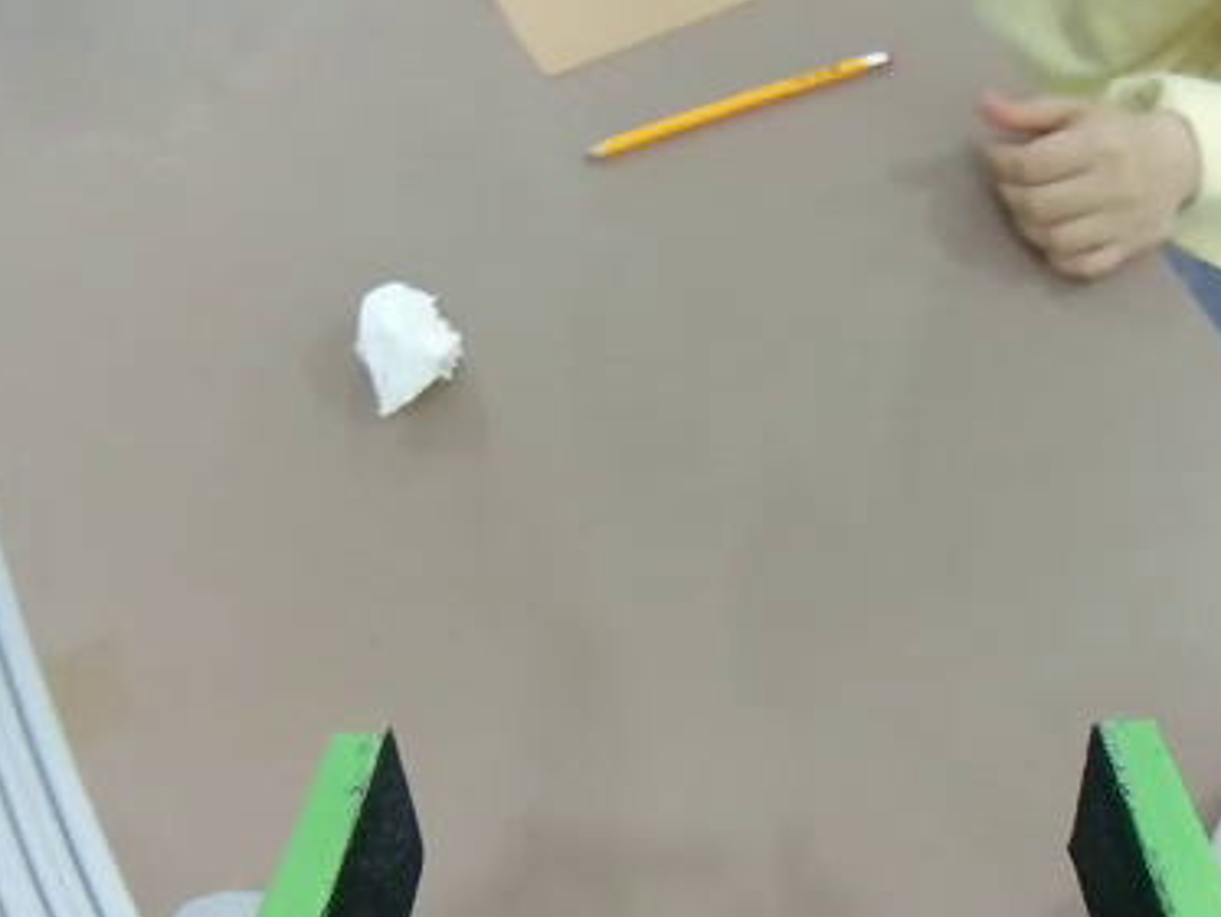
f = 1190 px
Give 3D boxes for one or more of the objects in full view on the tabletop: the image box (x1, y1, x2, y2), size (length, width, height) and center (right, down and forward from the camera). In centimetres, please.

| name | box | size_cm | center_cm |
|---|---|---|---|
| crumpled white paper | [354, 282, 465, 416] | [5.2, 4.5, 3.5] | [-9.4, -5.0, 53.3] |

